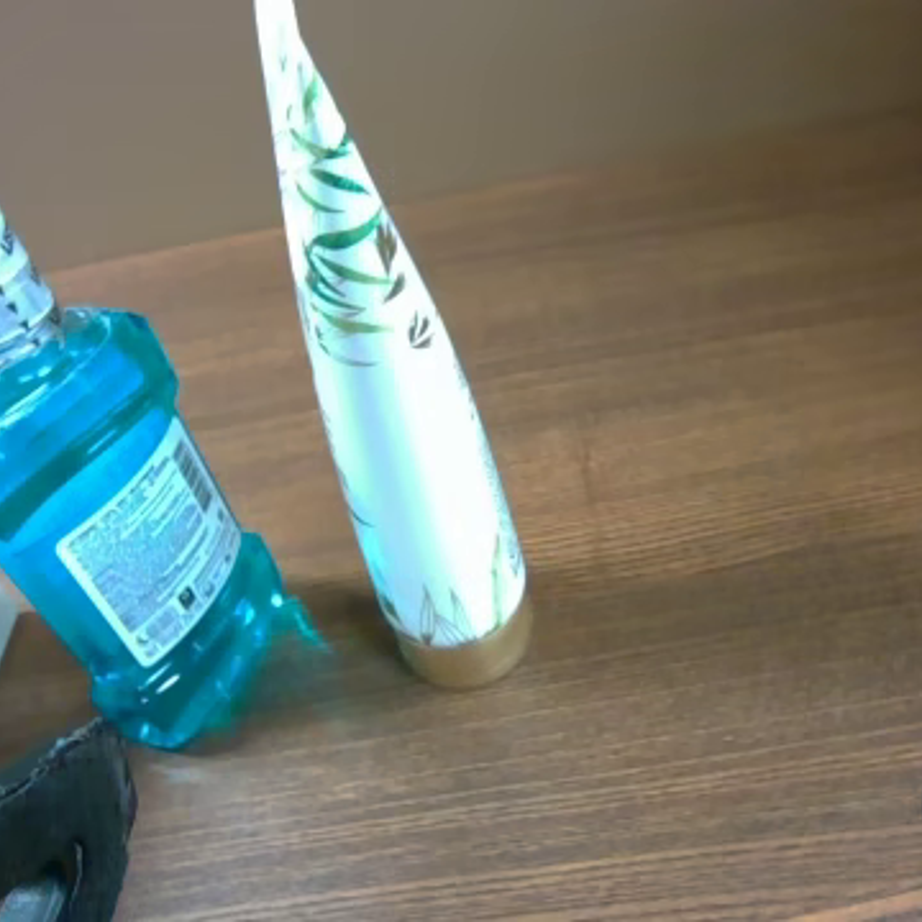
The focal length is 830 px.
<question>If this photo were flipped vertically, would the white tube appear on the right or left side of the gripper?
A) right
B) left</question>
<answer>B)</answer>
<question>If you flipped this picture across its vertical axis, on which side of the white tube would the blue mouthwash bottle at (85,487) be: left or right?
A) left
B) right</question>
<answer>B)</answer>
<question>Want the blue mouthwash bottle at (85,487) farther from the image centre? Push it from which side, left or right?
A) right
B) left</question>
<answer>A)</answer>
